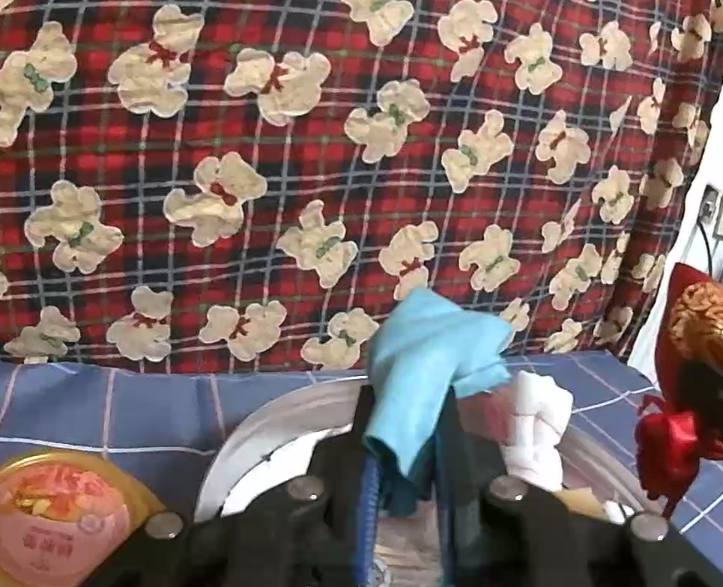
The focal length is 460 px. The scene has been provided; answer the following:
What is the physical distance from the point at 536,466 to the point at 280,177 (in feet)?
0.898

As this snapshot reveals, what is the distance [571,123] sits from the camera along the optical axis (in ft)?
1.394

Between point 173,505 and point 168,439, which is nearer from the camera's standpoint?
point 173,505

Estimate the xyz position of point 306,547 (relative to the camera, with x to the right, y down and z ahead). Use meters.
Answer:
(-0.011, 0.045, 0.073)

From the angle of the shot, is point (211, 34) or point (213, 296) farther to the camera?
point (213, 296)

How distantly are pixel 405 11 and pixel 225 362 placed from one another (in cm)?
33.6

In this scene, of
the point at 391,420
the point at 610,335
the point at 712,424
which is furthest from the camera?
the point at 610,335

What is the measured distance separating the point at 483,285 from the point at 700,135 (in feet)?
1.331

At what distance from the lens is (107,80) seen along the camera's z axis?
0.246 meters

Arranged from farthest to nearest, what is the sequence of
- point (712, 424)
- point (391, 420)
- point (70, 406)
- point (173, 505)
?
1. point (70, 406)
2. point (173, 505)
3. point (712, 424)
4. point (391, 420)

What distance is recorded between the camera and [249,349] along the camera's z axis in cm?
40.5

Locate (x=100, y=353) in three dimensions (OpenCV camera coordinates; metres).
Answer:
(-0.222, 0.050, 0.342)

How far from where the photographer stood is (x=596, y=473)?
270mm

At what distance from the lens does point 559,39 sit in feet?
1.254

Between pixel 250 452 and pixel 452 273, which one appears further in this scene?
pixel 452 273

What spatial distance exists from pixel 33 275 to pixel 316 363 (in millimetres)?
272

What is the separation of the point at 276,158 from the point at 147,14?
0.146m

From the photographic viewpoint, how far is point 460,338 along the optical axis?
11.8 centimetres

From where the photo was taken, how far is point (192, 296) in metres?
0.356

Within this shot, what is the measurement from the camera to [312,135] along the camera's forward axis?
332 mm

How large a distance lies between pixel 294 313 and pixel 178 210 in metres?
0.142

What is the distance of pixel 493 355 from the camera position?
12.8cm

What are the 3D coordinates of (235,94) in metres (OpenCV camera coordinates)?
(-0.091, -0.138, 0.292)
